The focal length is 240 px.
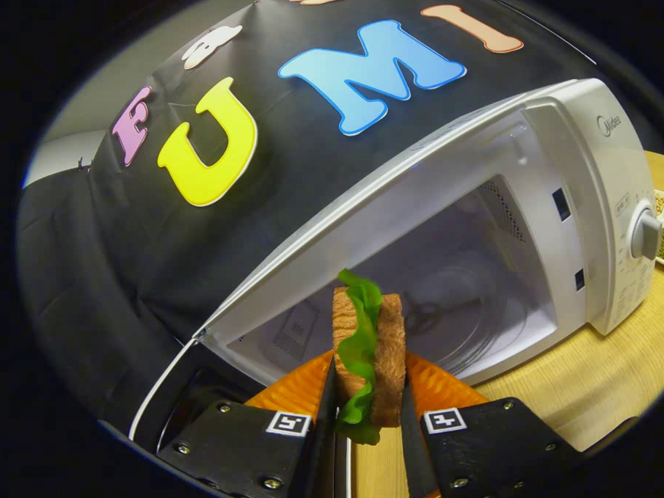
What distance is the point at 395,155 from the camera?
0.396m

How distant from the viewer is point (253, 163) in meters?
0.450

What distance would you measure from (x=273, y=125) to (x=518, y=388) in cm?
60.9

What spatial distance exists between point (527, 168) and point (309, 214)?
0.408 meters

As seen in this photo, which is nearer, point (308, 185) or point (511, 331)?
point (511, 331)

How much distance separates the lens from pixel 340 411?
87 mm

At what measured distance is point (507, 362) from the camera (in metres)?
0.144

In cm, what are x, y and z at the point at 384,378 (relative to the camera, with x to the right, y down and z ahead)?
(2.3, 7.1, 9.5)

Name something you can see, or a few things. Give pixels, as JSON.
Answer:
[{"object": "glass turntable", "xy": [471, 307]}, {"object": "white microwave", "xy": [574, 169]}]

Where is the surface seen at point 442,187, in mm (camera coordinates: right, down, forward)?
(51, -33, 98)

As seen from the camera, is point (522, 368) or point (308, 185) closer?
point (522, 368)

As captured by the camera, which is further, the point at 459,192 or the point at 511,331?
the point at 511,331

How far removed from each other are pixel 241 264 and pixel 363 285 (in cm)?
47.6

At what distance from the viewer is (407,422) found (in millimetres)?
62

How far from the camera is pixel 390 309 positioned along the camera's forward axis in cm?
12.3

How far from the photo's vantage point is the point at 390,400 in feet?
0.287

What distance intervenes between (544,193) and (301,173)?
41.8 centimetres

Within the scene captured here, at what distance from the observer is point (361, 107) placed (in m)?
0.377
